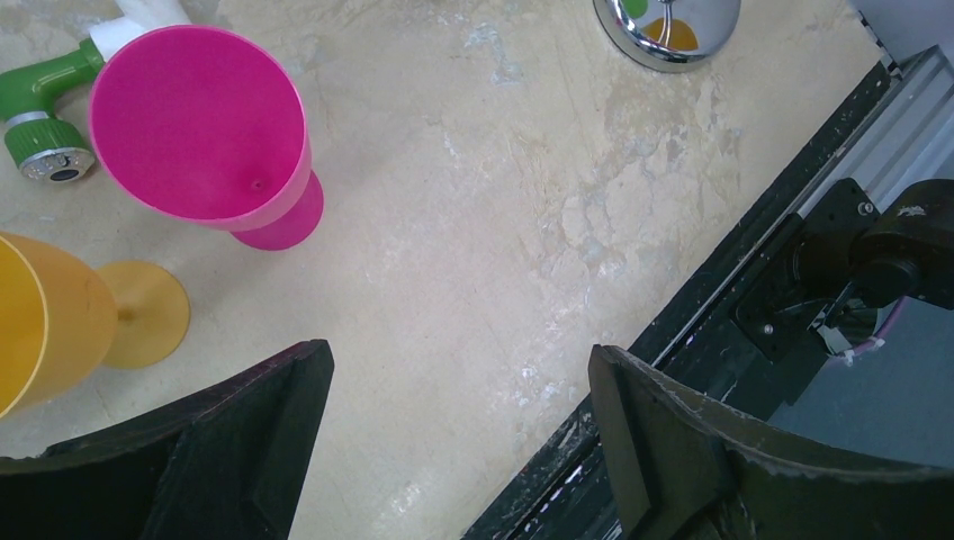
Q1. For someone standing in front of the camera and facing it, is the yellow goblet to their right or left? Return JSON.
A1. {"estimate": "right"}

Q2. Moving the yellow goblet which way, right or left, would make it more off-centre in the picture? Return JSON.
A2. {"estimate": "left"}

